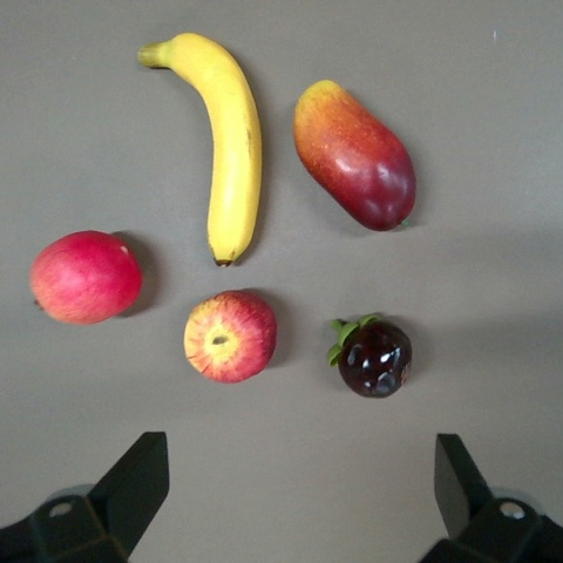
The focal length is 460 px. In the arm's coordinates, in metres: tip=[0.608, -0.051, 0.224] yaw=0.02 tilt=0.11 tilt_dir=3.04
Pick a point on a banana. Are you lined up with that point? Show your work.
Banana: at (191, 55)
Where the gripper would land: (343, 349)
Offset right in the image ≈ -0.115 m
Offset up in the image ≈ 0.228 m
Image right, in the arm's axes = (cos(yaw), sin(yaw)) = (cos(0.02), sin(0.02)) = (1.000, 0.020)
Image up, in the arm's axes = (-sin(yaw), cos(yaw)) = (-0.020, 1.000)
Move = offset right × image right + offset up × image up = -0.115 × (1.000, 0.020) + 0.228 × (-0.020, 1.000) = (-0.120, 0.226) m
Target = tip + move = (0.608, -0.051) + (-0.120, 0.226) = (0.488, 0.175) m
Length of the move = √((-0.120)² + 0.226²) = 0.256 m
Lined up (within 0.02 m)? 0.256 ≥ 0.02, so no
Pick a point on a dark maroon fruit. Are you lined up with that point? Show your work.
Dark maroon fruit: at (371, 354)
Where the gripper would land: (343, 349)
Offset right in the image ≈ 0.021 m
Offset up in the image ≈ -0.001 m
Image right, in the arm's axes = (cos(yaw), sin(yaw)) = (cos(0.02), sin(0.02)) = (1.000, 0.020)
Image up, in the arm's axes = (-sin(yaw), cos(yaw)) = (-0.020, 1.000)
Move = offset right × image right + offset up × image up = 0.021 × (1.000, 0.020) + (-0.001) × (-0.020, 1.000) = (0.021, -0.001) m
Target = tip + move = (0.608, -0.051) + (0.021, -0.001) = (0.629, -0.052) m
Length of the move = √(0.021² + (-0.001)²) = 0.021 m
Lined up (within 0.02 m)? 0.021 ≥ 0.02, so no
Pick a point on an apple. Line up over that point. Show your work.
Apple: at (230, 327)
Where the gripper would land: (343, 349)
Offset right in the image ≈ -0.083 m
Offset up in the image ≈ 0.020 m
Image right, in the arm's axes = (cos(yaw), sin(yaw)) = (cos(0.02), sin(0.02)) = (1.000, 0.020)
Image up, in the arm's axes = (-sin(yaw), cos(yaw)) = (-0.020, 1.000)
Move = offset right × image right + offset up × image up = -0.083 × (1.000, 0.020) + 0.020 × (-0.020, 1.000) = (-0.083, 0.018) m
Target = tip + move = (0.608, -0.051) + (-0.083, 0.018) = (0.525, -0.033) m
Length of the move = √((-0.083)² + 0.018²) = 0.085 m
Lined up already (within 0.02 m)? 0.085 ≥ 0.02, so no
